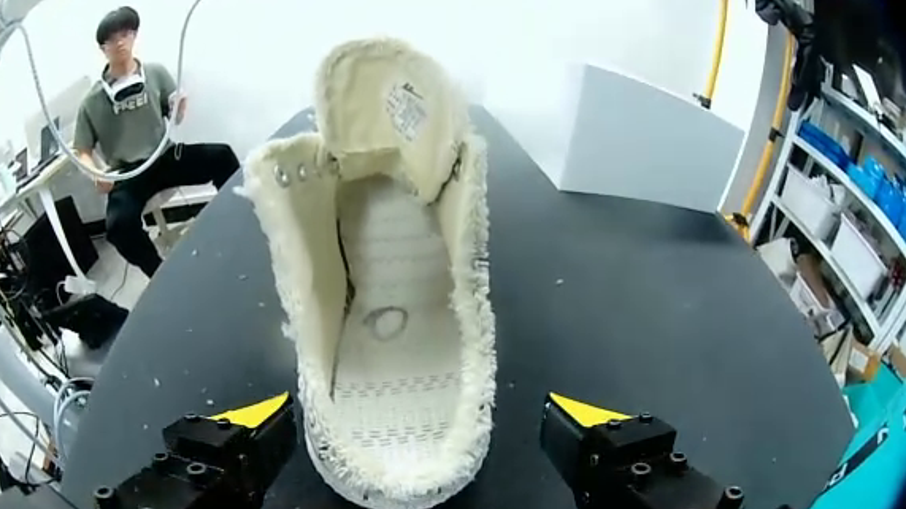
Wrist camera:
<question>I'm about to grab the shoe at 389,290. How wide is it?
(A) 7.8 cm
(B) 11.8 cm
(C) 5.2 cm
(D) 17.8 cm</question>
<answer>A</answer>
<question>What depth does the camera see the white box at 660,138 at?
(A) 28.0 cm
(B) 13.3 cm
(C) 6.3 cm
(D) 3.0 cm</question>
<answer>A</answer>
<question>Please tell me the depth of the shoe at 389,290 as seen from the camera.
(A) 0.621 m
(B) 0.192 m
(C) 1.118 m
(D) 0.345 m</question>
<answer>B</answer>
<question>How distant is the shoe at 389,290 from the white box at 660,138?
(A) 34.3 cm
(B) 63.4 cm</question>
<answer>A</answer>
